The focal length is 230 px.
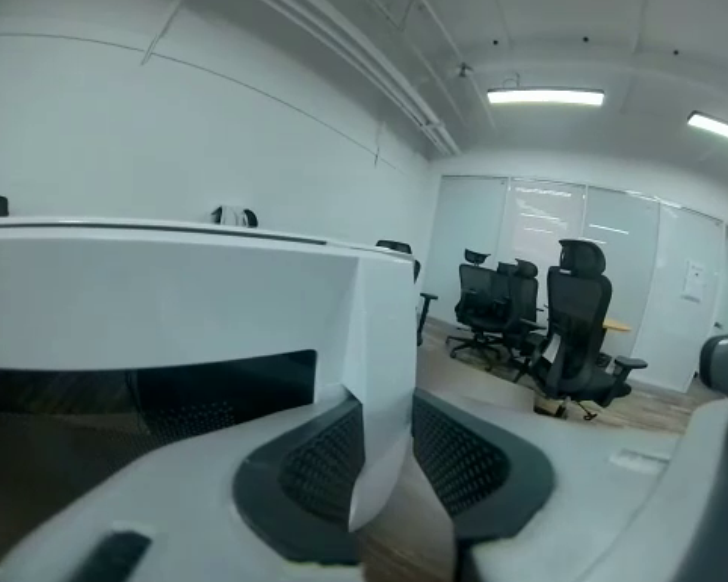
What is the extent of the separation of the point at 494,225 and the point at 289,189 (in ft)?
8.896

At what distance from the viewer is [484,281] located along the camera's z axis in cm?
252.7

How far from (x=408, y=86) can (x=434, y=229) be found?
6.842ft

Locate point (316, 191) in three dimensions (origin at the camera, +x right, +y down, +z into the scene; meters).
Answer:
(-0.465, -0.961, 2.083)

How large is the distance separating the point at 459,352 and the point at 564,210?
2.327 m

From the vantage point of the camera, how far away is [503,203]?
2.774 metres

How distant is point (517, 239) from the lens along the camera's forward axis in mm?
2703

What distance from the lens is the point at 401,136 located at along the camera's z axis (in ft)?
9.244

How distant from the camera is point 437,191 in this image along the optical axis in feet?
11.146

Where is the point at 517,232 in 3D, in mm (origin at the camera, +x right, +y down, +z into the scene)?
(2089, -812, 2693)

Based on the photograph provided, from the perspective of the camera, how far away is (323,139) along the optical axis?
198.6 centimetres

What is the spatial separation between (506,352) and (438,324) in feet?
3.677

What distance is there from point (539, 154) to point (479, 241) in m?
1.536

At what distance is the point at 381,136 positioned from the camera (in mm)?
2550

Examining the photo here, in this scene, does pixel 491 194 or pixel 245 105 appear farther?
pixel 491 194

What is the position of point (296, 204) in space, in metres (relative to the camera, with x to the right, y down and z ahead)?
(-0.616, -0.782, 1.972)

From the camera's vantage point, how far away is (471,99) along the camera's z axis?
8.232 ft

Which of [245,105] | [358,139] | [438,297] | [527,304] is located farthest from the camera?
[438,297]

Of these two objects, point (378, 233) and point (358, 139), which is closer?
point (358, 139)

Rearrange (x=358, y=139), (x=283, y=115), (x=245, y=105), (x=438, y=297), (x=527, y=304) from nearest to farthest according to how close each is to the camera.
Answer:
(x=245, y=105), (x=283, y=115), (x=527, y=304), (x=358, y=139), (x=438, y=297)

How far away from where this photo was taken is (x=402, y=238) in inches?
132.10

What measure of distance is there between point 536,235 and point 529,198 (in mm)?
519
